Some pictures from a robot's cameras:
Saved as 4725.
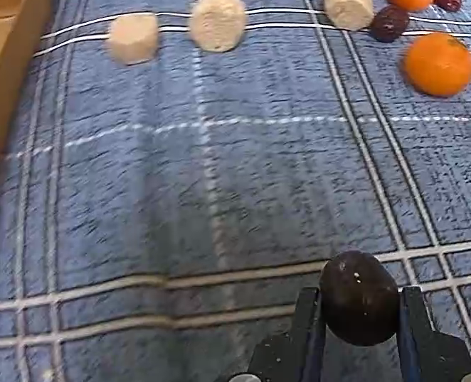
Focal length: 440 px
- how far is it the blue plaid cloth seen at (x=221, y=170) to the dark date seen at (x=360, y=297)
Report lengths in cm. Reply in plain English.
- The Euclidean distance from the blue plaid cloth seen at (x=221, y=170) to the dark date seen at (x=360, y=297) measures 9.1 cm.
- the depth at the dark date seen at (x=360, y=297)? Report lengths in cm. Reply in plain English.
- From the lens, the dark date seen at (x=360, y=297) is about 10.5 cm away.
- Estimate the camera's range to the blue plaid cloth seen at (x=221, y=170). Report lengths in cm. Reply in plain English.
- The depth at the blue plaid cloth seen at (x=221, y=170) is 18.0 cm.
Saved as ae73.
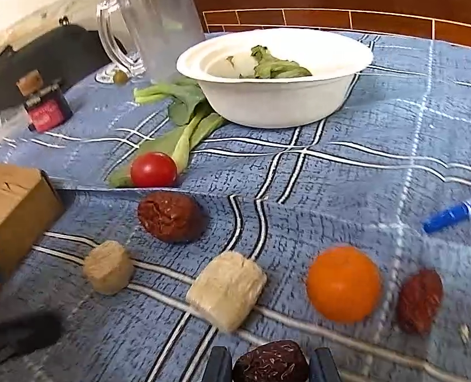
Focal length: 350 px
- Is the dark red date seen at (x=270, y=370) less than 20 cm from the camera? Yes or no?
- Yes
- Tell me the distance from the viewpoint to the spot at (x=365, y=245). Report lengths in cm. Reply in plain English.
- Along the camera's viewing axis, the spot at (x=365, y=245) is 15.5 cm out.
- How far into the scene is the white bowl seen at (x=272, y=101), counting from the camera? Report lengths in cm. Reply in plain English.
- The estimated depth of the white bowl seen at (x=272, y=101) from the camera is 23.5 cm.
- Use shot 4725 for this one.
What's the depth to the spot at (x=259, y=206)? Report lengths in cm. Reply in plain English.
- From the lens, the spot at (x=259, y=206) is about 17.2 cm away.
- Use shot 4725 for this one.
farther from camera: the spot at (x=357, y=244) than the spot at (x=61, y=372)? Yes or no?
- Yes
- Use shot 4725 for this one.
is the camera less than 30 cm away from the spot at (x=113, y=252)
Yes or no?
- Yes
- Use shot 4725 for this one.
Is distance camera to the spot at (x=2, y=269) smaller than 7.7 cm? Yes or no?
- No
